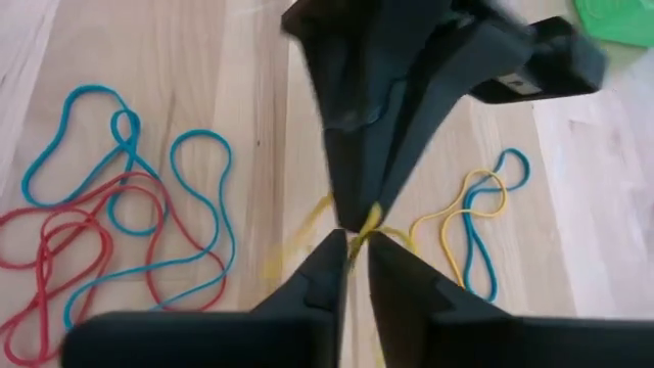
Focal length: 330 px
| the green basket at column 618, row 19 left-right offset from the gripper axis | 295 millimeters right |
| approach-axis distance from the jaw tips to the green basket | 291 millimeters |
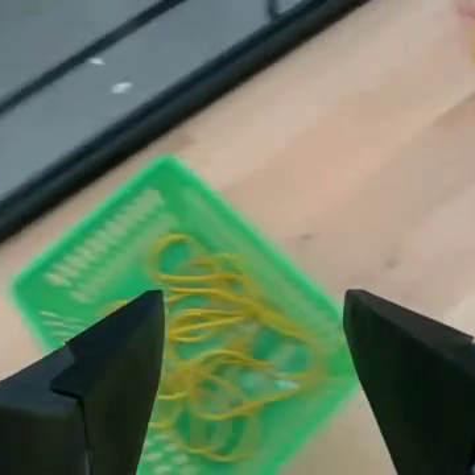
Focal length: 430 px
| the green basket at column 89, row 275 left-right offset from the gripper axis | 84 millimeters left |
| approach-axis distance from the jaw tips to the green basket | 130 millimeters |
